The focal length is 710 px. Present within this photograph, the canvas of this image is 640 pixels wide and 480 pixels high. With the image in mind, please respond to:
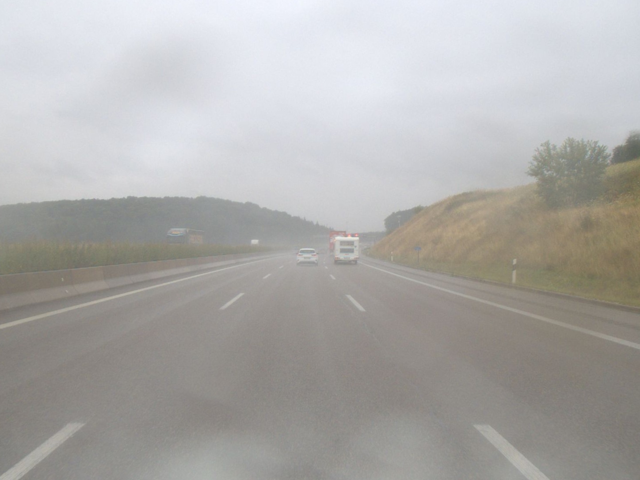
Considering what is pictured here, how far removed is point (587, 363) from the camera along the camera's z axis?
31.5 feet

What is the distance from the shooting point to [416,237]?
62.4 metres

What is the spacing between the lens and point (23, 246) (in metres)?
20.1

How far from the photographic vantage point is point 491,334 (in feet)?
43.3

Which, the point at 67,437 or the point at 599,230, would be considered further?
the point at 599,230

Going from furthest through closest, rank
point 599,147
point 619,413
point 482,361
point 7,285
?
point 599,147, point 7,285, point 482,361, point 619,413

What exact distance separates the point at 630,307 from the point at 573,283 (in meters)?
10.9

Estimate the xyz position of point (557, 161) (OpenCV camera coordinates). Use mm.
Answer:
(17709, -5525, 53377)

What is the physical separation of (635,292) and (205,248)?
3445 centimetres

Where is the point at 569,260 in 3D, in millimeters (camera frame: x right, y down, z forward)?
(11670, 941, 33413)

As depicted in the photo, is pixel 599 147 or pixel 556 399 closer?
pixel 556 399

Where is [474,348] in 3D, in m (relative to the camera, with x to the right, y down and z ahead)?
(2.41, 1.62, 11.15)

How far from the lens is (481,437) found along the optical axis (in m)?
5.81

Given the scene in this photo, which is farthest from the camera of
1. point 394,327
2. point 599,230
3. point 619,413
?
point 599,230

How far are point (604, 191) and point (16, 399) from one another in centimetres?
5276

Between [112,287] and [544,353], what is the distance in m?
18.1

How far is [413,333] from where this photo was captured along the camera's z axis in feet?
42.6

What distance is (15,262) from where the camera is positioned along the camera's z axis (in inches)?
733

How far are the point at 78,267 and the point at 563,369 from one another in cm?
1938

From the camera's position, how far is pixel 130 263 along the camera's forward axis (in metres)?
30.0

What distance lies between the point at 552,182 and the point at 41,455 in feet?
175

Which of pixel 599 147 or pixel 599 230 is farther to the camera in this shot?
pixel 599 147

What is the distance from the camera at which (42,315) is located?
1566cm
